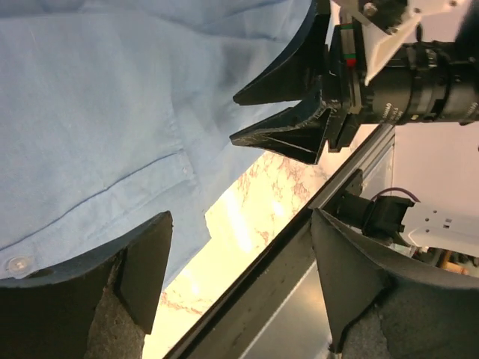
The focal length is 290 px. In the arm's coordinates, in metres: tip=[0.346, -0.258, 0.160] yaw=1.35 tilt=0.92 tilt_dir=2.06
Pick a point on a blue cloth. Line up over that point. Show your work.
Blue cloth: at (120, 115)
Going straight down, the gripper lands at: (116, 161)
Gap right in the picture ≈ 0.009 m
Gap up in the picture ≈ 0.039 m
Picture right, in the arm's axes = (cos(yaw), sin(yaw)) = (cos(1.35), sin(1.35)) = (0.219, 0.976)
Picture up, in the arm's axes = (-sin(yaw), cos(yaw)) = (-0.976, 0.219)
Move = gap right * picture right + gap up * picture up = 0.009 * (0.219, 0.976) + 0.039 * (-0.976, 0.219) = (-0.036, 0.017) m
Goal = tip + move = (0.346, -0.258) + (-0.036, 0.017) = (0.310, -0.241) m
Distance to move = sqrt((-0.036)^2 + 0.017^2) = 0.040 m
Lined up to begin with (within 0.02 m)? 0.040 >= 0.02, so no
